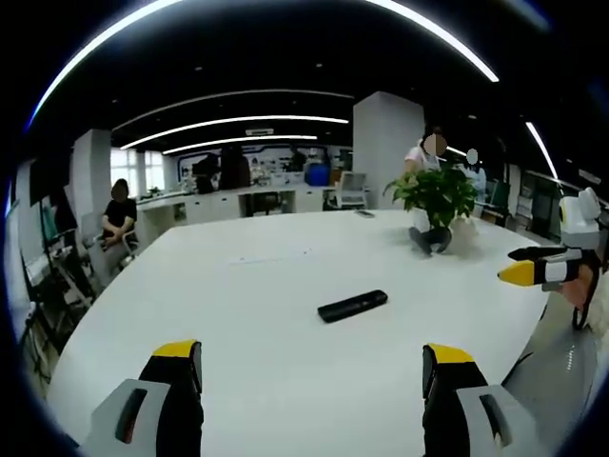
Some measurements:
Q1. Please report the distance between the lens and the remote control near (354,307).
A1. Depth: 370 millimetres.

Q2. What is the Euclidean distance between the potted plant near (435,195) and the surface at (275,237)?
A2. Roughly 629 millimetres.

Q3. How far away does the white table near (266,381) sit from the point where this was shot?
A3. 228 millimetres.

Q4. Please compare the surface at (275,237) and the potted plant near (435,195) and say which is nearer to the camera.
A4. The potted plant near (435,195) is nearer the lens.

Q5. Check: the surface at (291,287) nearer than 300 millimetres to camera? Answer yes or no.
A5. No.

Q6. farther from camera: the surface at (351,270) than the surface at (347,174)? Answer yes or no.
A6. No.

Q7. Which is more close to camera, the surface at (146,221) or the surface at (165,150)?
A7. Looks like the surface at (146,221).

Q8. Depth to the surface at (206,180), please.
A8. The surface at (206,180) sits about 2726 millimetres away.

